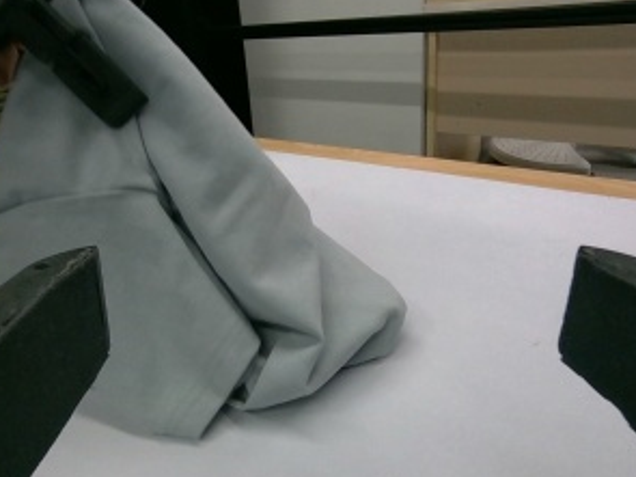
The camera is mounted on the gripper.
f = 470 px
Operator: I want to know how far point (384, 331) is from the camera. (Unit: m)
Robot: 0.261
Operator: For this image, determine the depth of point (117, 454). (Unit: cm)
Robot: 21.9
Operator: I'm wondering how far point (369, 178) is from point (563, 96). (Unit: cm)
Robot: 109.8
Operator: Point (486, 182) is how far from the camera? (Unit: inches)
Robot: 18.3
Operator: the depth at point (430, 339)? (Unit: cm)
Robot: 27.6
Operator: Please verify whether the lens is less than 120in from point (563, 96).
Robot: yes
